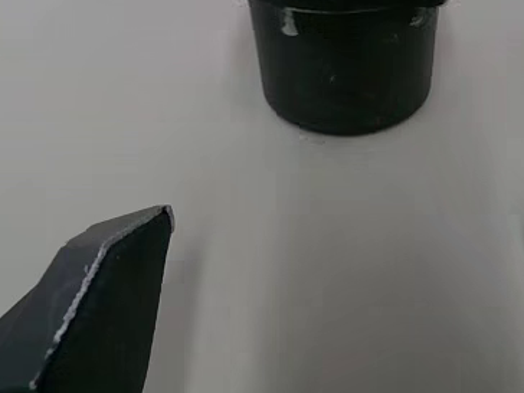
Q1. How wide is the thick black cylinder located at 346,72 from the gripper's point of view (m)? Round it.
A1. Looks like 0.04 meters.

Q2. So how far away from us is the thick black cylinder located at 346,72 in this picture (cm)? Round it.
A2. 13 centimeters.

